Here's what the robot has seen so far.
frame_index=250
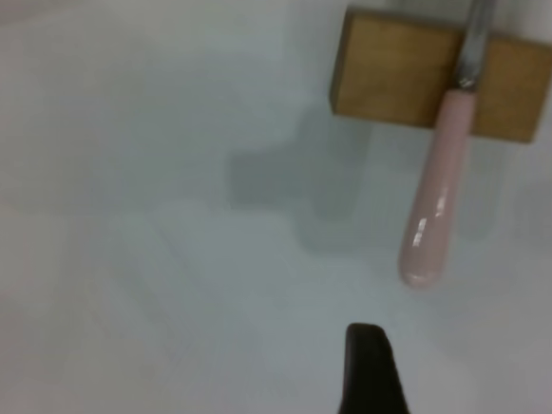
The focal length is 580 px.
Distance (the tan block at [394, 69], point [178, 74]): 8 centimetres.
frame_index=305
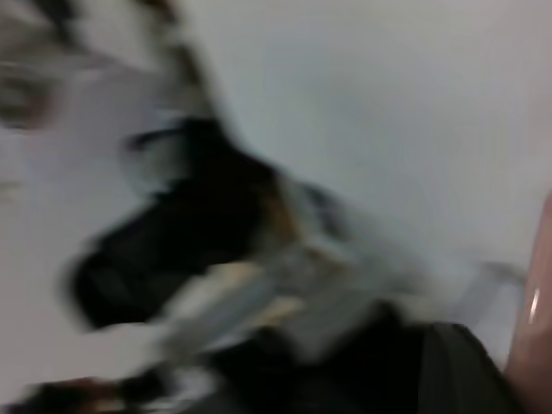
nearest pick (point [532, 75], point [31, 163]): Point [532, 75].
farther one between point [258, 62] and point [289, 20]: Point [258, 62].
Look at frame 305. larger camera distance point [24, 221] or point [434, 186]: Point [24, 221].
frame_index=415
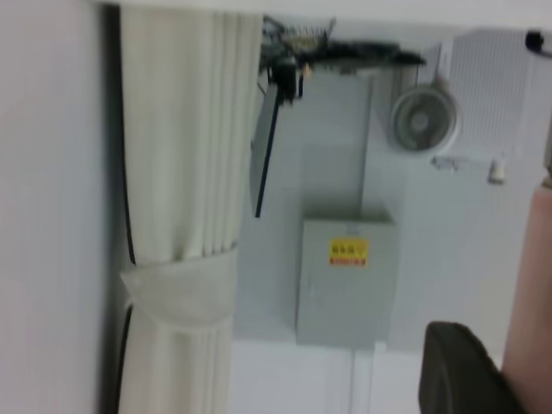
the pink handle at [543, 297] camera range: 11 centimetres.
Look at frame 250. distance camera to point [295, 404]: 25 centimetres.
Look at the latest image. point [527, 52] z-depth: 292 centimetres.
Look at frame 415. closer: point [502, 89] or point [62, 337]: Point [62, 337].
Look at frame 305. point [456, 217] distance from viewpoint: 49 centimetres.
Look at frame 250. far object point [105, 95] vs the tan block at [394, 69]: Point [105, 95].
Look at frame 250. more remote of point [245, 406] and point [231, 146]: Point [245, 406].
